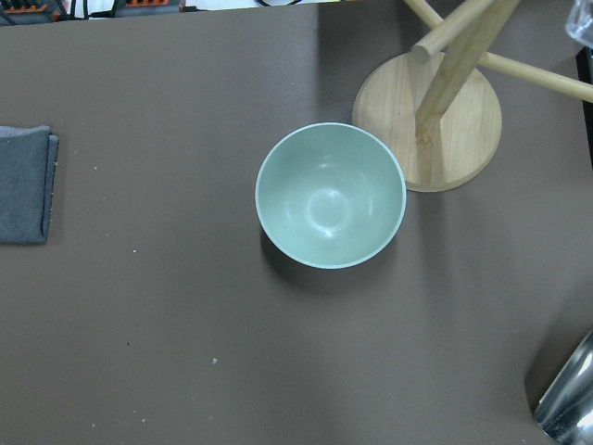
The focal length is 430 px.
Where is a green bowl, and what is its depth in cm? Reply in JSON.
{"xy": [330, 185], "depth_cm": 42.9}
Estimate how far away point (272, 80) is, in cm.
46.7
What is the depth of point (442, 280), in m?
0.42
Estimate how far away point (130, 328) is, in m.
0.43
